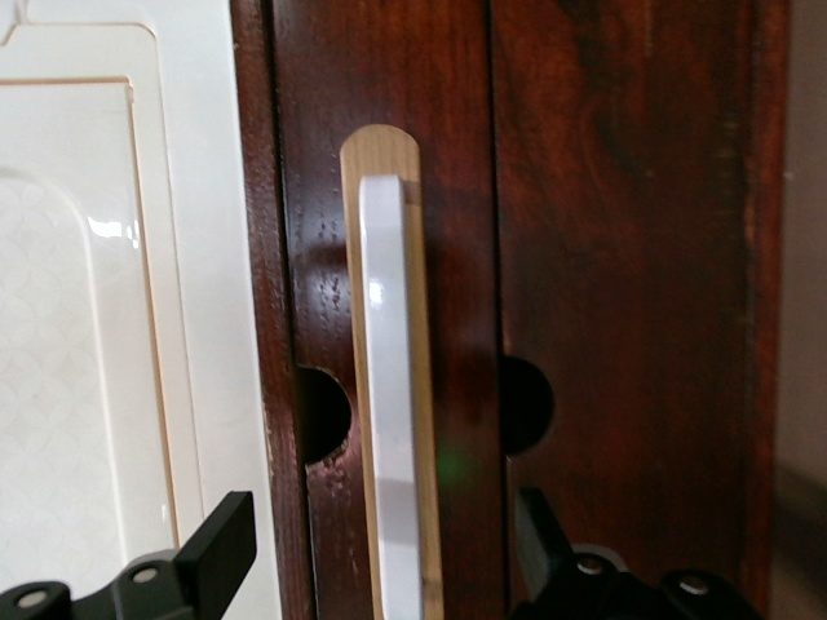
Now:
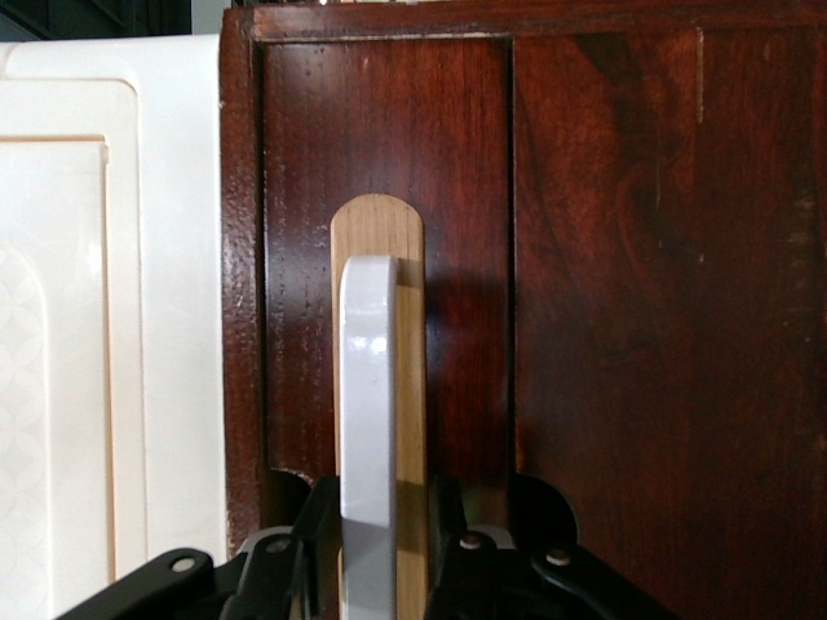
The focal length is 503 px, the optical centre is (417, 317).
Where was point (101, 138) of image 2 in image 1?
[124, 80]
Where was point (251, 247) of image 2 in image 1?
[270, 175]
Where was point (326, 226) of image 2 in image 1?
[335, 154]
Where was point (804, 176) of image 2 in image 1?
[730, 101]
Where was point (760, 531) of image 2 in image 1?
[694, 391]
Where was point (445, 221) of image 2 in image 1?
[438, 147]
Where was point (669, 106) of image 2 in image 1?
[623, 43]
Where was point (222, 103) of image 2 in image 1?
[236, 46]
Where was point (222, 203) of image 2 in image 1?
[242, 136]
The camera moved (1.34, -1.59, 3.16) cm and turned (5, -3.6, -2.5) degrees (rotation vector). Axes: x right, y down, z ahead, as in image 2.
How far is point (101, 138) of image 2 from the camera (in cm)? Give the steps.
Same point in image 1: (124, 80)
Lens distortion: small
Corrected for the turn = (124, 80) rotated by (-5, 3.6, 2.5) degrees = (183, 127)
Shift in x = 183 - 101 = 82 px
Pixels from centre = 183 - 417 = -234 px
Depth = (focal length * move right - pixels from centre * move ahead) / shift = (503 * 1.34 - (-234) * 3.16) / 82 = (674.02 - (-739.44)) / 82 = 1413.46 / 82 = 17.2 cm
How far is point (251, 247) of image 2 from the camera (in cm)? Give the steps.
Same point in image 1: (270, 175)
Lens distortion: small
Corrected for the turn = (270, 175) rotated by (-5, 3.6, 2.5) degrees = (312, 218)
Shift in x = 312 - 251 = 61 px
Pixels from centre = 312 - 417 = -105 px
Depth = (focal length * move right - pixels from centre * move ahead) / shift = (503 * 1.34 - (-105) * 3.16) / 61 = (674.02 - (-331.8)) / 61 = 1005.82 / 61 = 16.5 cm
